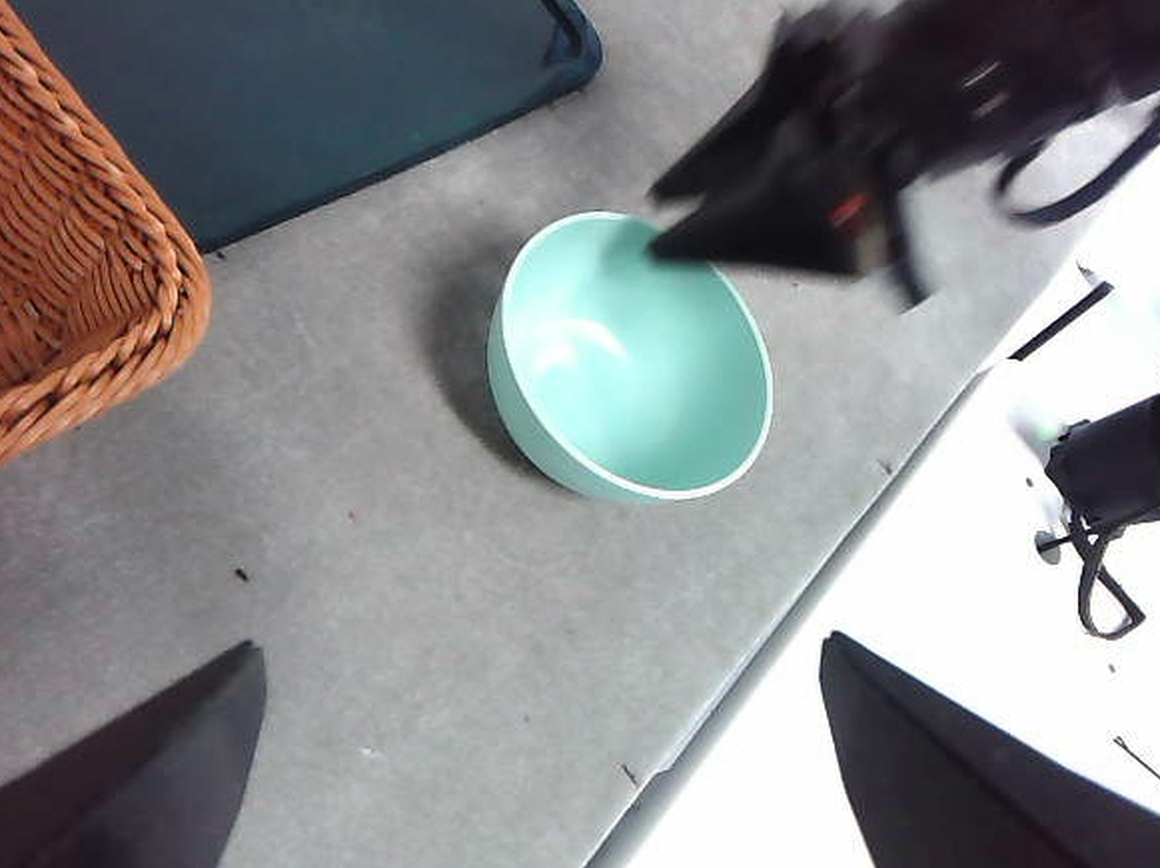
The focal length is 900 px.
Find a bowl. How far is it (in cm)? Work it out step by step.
Pixel: (621, 414)
Edge pixels: (486, 357), (767, 357)
Apparent span = 767 - 486 = 281 px
True span ≈ 11.6 cm
Depth = focal length · true span / apparent span = 900 · 11.6 / 281 = 37.2 cm
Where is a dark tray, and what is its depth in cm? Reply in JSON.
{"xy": [294, 66], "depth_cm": 38.3}
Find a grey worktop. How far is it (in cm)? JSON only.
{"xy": [374, 625], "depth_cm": 31.7}
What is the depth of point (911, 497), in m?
0.465
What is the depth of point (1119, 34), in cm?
27.3
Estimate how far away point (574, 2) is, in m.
0.471
